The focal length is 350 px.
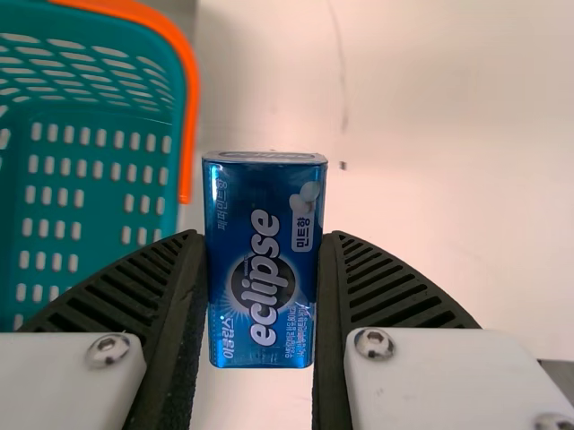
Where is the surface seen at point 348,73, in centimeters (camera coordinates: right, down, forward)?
(5.0, -11.2, 28.6)

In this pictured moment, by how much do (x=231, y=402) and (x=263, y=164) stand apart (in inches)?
9.61

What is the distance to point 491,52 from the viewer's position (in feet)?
0.986

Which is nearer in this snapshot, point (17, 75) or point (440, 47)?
point (440, 47)

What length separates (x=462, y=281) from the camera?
299 mm

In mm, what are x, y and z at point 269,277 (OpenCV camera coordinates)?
(-6, 23, 117)

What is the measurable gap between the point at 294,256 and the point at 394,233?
197mm

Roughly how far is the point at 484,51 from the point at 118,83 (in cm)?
32.8

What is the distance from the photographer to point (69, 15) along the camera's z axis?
22.8 cm

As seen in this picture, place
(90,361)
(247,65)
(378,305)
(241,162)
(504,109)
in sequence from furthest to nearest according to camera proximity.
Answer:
(504,109)
(247,65)
(241,162)
(378,305)
(90,361)

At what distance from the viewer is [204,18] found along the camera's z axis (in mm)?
274

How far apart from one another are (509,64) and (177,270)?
336 millimetres

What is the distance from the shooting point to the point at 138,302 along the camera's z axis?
90mm

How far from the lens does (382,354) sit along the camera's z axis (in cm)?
6.5

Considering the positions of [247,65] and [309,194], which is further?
[247,65]

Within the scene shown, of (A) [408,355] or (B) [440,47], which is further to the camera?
(B) [440,47]

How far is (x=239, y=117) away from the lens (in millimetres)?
278

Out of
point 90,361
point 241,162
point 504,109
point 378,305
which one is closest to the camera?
point 90,361

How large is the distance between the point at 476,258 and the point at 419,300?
253mm

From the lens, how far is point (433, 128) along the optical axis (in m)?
0.295

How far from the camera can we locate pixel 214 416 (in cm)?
27.8

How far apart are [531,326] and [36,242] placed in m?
0.435

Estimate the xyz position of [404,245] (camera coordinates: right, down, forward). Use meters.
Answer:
(0.098, 0.031, 0.293)
